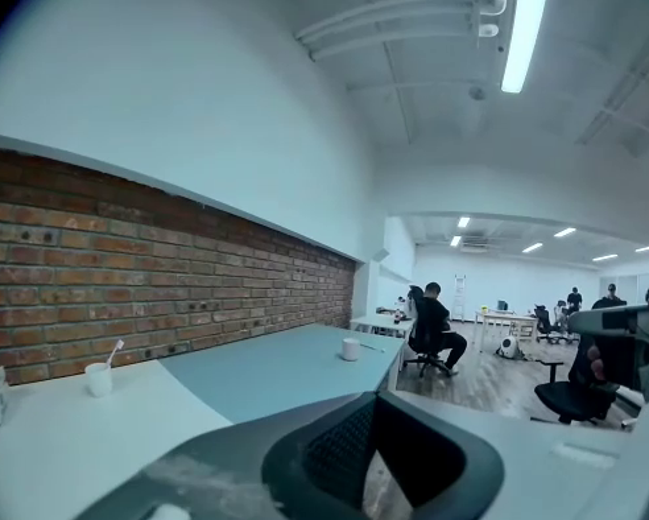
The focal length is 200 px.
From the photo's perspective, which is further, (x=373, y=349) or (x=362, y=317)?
(x=362, y=317)

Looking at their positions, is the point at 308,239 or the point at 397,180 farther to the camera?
the point at 397,180

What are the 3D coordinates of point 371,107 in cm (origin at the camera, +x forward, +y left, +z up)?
(193.5, -43.6, 169.8)

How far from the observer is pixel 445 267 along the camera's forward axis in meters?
4.994

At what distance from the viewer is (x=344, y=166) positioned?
180.7 centimetres

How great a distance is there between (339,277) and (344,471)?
203.8 centimetres

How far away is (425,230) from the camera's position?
5004 mm

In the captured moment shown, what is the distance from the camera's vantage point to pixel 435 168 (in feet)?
7.165

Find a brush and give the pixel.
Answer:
[116,349]

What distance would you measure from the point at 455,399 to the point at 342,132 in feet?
9.205

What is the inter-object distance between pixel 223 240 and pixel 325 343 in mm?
779

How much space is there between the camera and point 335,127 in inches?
63.02

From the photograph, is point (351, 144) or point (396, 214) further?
point (396, 214)

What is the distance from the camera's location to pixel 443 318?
199.2 centimetres

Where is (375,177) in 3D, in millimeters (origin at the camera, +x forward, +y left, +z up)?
(2572, -645, 1125)

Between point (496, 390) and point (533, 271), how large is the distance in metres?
4.543

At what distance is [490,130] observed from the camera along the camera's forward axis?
176.2cm

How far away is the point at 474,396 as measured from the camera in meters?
1.384
